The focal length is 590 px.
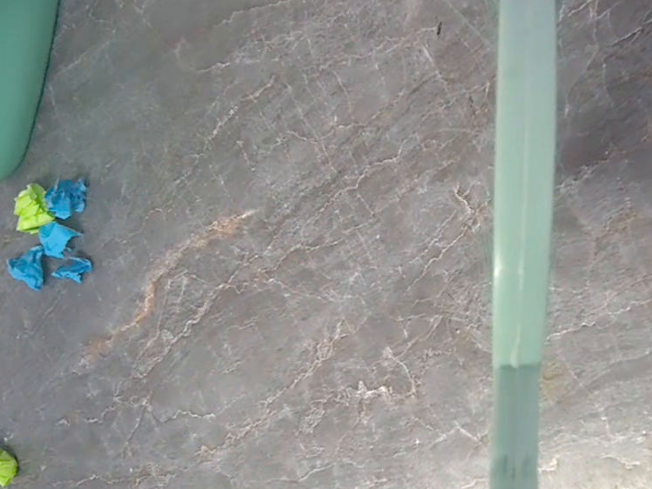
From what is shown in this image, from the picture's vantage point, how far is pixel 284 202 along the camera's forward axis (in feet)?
1.15

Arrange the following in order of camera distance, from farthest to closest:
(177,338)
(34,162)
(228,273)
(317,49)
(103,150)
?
1. (34,162)
2. (103,150)
3. (177,338)
4. (228,273)
5. (317,49)

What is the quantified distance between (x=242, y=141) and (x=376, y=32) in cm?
10.1

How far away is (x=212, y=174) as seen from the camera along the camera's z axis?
38.3 cm

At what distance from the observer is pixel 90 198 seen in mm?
450

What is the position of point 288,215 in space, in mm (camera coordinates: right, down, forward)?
(-15, -14, 348)

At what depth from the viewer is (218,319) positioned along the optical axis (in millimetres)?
385

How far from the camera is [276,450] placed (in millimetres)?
360

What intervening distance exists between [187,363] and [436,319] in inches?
6.99

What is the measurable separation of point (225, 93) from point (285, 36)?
0.05m

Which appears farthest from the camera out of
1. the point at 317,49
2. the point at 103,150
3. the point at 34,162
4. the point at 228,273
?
the point at 34,162

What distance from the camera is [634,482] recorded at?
23.0cm

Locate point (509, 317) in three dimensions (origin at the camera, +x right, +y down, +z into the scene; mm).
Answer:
(33, 12, 99)

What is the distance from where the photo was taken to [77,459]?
1.551ft

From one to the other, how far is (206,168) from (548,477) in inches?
10.06

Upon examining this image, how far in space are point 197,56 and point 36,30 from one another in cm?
12.2

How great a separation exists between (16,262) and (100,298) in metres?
0.07

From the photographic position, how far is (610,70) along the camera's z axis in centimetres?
23.6

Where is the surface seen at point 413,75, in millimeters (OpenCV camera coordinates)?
(46, -78, 297)

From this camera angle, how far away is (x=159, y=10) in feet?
1.32

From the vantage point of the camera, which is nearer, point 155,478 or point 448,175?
point 448,175

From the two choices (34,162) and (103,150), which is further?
(34,162)
